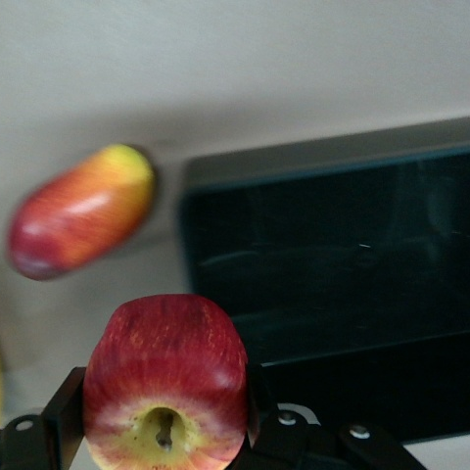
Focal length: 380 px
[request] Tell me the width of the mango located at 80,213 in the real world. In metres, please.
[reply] Best guess: 0.061 metres.
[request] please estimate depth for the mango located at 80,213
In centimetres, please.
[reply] Depth: 24.5 centimetres.
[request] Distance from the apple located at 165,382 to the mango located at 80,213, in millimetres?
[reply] It's about 148 millimetres.
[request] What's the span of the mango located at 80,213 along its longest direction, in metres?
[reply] Around 0.119 metres long.
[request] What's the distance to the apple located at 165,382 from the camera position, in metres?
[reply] I'd estimate 0.127 metres.
